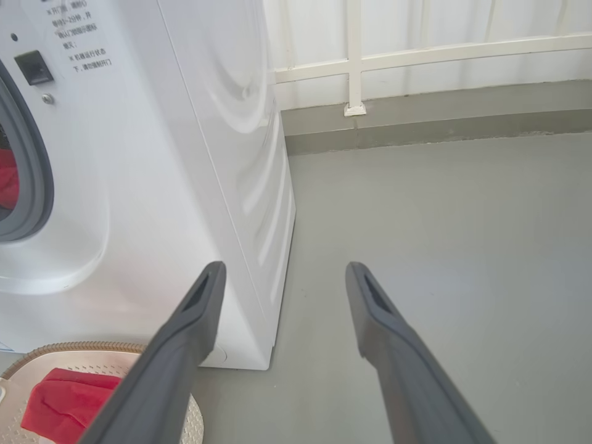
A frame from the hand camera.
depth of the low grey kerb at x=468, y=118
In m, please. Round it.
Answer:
The depth is 0.82 meters.
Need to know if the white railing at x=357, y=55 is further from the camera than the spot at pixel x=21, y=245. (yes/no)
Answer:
Yes.
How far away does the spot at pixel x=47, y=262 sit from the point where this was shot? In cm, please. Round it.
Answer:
Around 34 centimeters.
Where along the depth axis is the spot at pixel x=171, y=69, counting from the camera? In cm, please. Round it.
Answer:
Looks like 21 centimeters.
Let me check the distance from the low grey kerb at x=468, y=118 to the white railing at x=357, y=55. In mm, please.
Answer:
My estimate is 339 millimeters.
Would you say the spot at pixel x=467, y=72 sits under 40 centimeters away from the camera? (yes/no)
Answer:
No.
